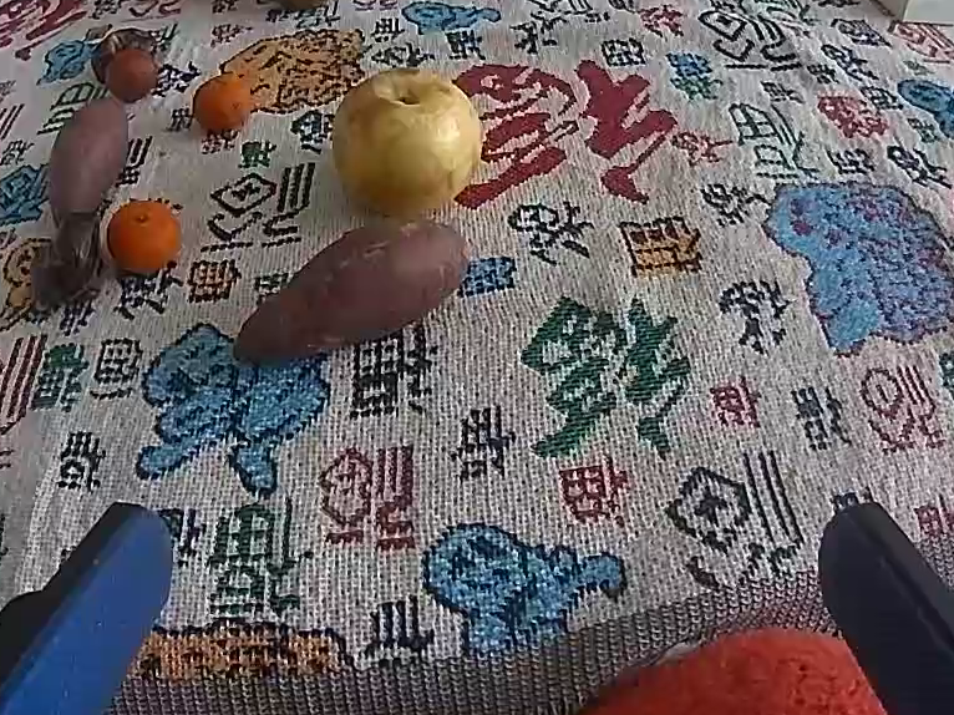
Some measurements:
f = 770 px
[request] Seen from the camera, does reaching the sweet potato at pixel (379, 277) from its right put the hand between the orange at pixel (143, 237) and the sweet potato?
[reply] no
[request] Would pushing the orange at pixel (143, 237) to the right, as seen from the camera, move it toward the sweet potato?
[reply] yes
